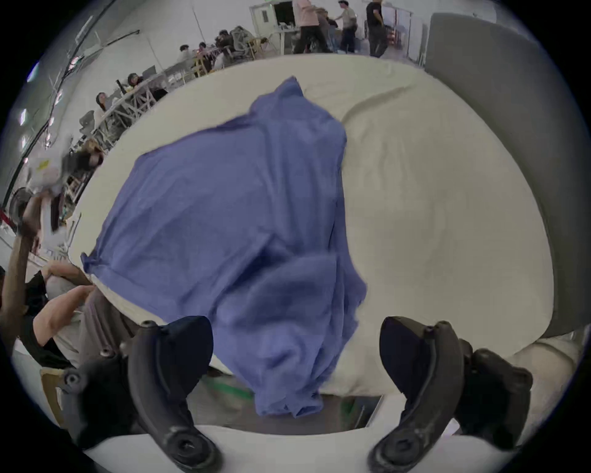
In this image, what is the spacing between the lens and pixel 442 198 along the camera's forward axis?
0.18m

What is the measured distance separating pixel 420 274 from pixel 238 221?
0.22 meters

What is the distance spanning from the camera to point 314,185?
0.695 ft

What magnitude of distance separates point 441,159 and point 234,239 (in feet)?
1.15

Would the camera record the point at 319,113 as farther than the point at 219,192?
Yes

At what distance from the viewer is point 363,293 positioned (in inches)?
6.24

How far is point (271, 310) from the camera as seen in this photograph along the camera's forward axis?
161 millimetres

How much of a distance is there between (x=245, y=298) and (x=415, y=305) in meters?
0.17

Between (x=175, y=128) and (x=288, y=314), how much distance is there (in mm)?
598

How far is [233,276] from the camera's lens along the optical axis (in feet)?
0.58

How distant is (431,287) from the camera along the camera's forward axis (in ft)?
0.47

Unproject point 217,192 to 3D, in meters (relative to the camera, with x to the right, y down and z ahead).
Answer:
(-0.110, -0.063, 0.227)

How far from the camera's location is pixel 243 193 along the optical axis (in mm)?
220

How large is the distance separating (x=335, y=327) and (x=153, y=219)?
0.31 m

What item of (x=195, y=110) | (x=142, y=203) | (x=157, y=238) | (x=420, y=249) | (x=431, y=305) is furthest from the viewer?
(x=195, y=110)

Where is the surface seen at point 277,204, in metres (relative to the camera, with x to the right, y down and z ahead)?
(-0.021, -0.039, 0.207)

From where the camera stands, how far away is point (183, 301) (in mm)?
178

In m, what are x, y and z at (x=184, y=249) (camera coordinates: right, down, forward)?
(-0.145, 0.016, 0.199)

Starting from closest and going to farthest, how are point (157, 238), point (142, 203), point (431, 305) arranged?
point (431, 305), point (157, 238), point (142, 203)

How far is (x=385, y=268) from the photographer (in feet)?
0.53

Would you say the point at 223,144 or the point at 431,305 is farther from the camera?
the point at 223,144

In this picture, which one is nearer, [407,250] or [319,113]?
[407,250]

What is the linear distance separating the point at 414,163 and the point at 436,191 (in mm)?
57
